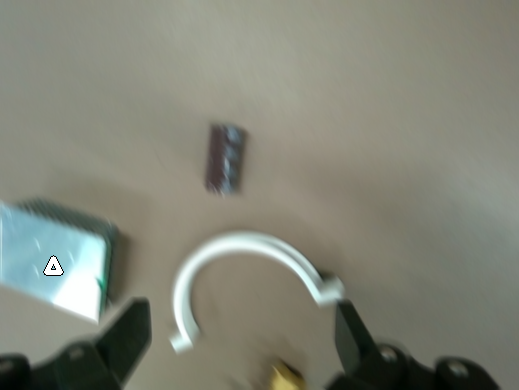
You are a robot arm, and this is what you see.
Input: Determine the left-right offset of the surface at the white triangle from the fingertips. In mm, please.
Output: 217 to the left
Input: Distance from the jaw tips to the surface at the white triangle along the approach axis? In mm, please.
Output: 172
